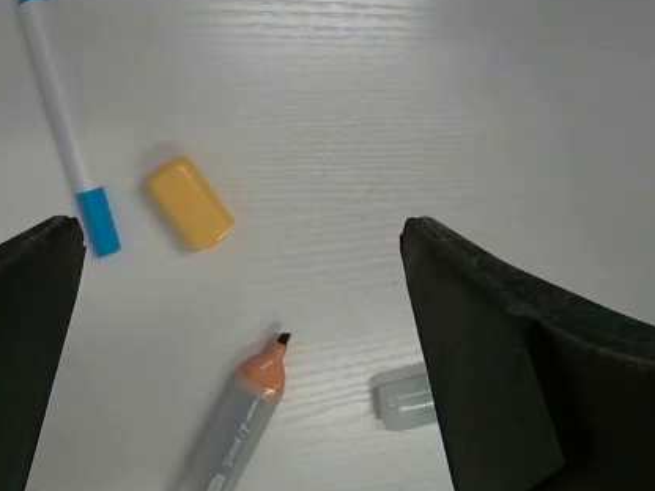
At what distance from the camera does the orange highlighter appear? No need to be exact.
285 mm
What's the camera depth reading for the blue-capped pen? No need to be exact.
269 mm
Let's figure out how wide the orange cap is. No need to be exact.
24 mm
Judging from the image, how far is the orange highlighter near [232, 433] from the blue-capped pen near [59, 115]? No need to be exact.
165 mm
